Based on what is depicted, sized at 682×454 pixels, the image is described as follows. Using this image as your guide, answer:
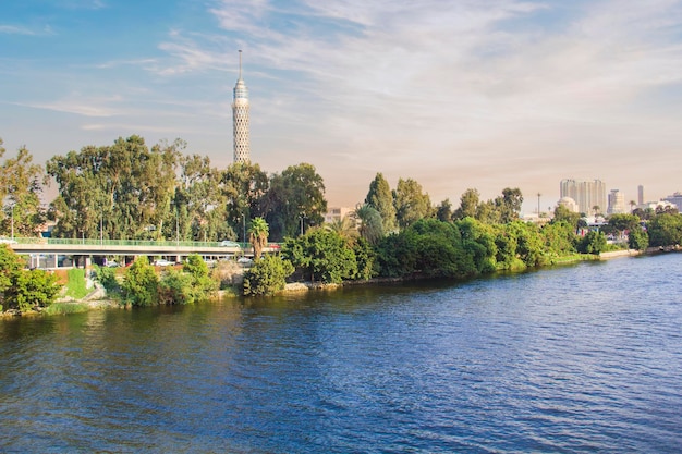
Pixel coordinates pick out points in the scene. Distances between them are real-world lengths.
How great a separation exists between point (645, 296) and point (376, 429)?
4706cm

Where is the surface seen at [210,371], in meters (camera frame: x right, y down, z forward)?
(-7.85, 8.74, 35.47)

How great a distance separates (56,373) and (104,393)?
18.3ft

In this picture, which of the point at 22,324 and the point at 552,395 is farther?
the point at 22,324

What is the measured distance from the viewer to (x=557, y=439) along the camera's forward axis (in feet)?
80.6

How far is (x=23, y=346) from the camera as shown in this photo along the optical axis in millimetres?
41812

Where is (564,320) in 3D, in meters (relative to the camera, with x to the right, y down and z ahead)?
(18.86, 7.89, 49.56)

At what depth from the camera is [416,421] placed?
27.0m

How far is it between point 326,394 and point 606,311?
33.5 m

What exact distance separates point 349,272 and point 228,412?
161 feet

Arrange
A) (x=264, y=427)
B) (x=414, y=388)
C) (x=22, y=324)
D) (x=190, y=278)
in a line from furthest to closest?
(x=190, y=278)
(x=22, y=324)
(x=414, y=388)
(x=264, y=427)

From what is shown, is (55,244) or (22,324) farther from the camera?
(55,244)

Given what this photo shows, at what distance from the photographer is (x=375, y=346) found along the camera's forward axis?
136 feet

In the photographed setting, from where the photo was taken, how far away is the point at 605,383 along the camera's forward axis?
31.5 meters

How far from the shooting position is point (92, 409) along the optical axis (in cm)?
2930

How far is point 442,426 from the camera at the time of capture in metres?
26.4

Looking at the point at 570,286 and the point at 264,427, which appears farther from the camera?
the point at 570,286

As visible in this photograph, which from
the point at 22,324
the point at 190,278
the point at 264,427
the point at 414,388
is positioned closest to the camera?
the point at 264,427

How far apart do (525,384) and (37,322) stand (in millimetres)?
41110

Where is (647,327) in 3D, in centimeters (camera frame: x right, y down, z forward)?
(2370, 775, 4547)

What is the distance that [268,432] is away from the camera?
1028 inches

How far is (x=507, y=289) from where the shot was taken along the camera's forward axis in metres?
72.7

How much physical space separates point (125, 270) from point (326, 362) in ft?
113
